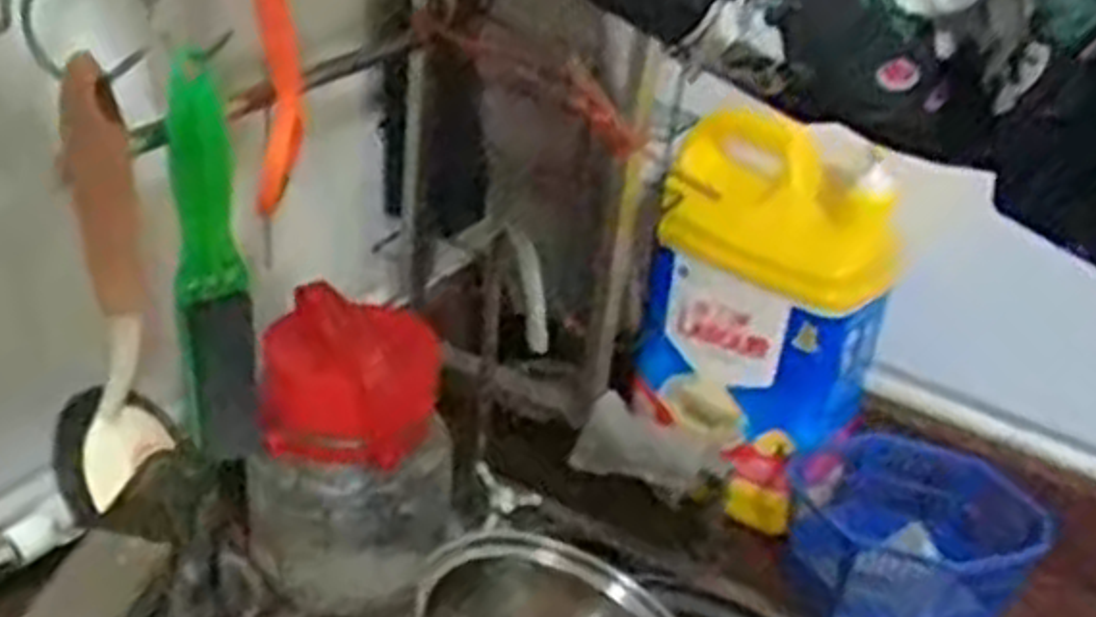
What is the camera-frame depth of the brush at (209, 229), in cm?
65.9
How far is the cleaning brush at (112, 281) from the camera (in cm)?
60.2
